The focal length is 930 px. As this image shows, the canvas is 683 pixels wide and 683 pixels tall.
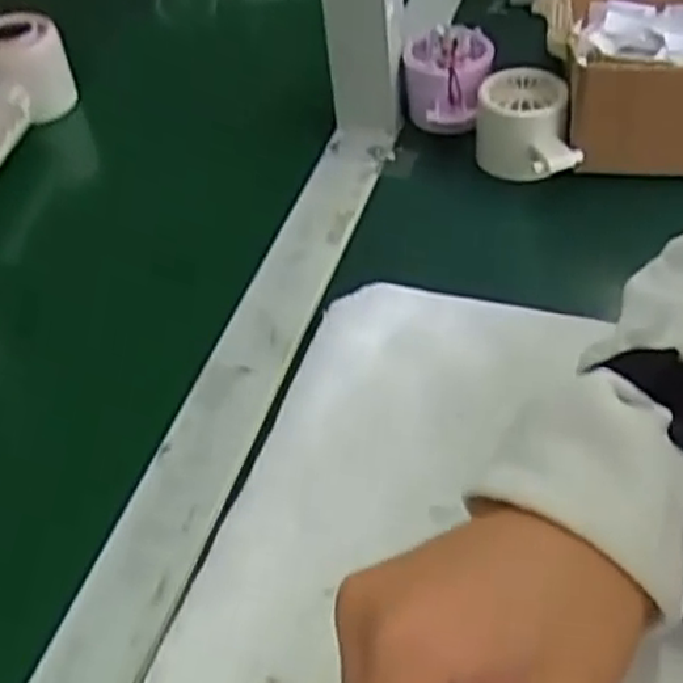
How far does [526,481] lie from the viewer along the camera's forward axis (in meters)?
0.28

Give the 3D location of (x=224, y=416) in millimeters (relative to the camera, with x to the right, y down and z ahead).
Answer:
(-55, 36, 447)

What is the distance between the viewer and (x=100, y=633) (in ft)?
1.22

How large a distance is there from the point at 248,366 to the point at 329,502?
102 millimetres

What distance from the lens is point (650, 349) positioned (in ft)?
1.02

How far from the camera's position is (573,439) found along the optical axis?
28.4 cm

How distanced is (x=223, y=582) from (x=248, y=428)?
0.292ft

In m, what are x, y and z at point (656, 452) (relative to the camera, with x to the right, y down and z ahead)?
(0.098, 0.035, 0.284)

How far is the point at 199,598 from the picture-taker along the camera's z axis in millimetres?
370

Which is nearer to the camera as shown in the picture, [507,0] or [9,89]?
[9,89]

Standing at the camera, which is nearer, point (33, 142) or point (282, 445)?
point (282, 445)

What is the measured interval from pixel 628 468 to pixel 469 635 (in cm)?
7.8

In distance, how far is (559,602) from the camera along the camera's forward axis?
251 millimetres

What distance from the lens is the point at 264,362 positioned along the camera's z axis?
473 millimetres

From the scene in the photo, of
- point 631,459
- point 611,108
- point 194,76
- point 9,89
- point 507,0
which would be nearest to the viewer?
point 631,459

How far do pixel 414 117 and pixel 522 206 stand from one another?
96 mm

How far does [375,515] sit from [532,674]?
5.81 inches

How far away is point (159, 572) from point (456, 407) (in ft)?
0.47

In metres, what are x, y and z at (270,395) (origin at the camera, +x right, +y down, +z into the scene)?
(-0.034, 0.026, 0.459)

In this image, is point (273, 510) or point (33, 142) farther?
point (33, 142)

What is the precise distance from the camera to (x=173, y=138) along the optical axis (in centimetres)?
89.7

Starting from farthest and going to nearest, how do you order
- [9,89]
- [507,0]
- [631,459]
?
[507,0] → [9,89] → [631,459]

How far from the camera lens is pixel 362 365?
449 mm
